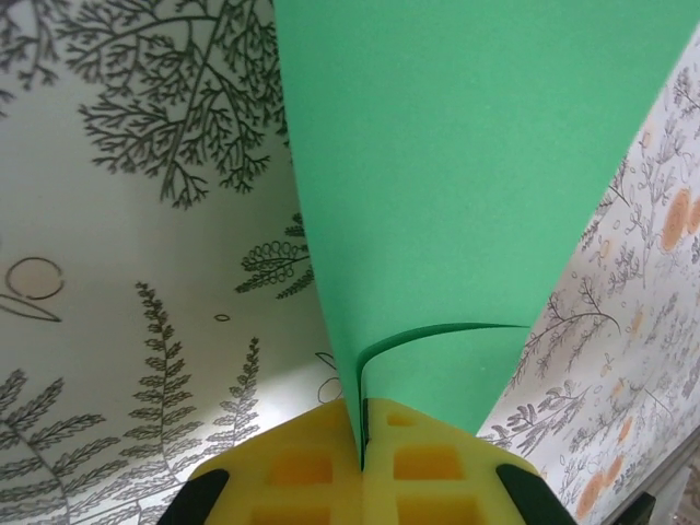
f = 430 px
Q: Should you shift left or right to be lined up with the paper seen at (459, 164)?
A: Right
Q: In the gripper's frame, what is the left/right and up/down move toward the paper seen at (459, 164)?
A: 2.3 centimetres to the right / 4.9 centimetres up
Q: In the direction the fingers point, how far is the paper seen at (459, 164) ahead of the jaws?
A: 3.2 centimetres
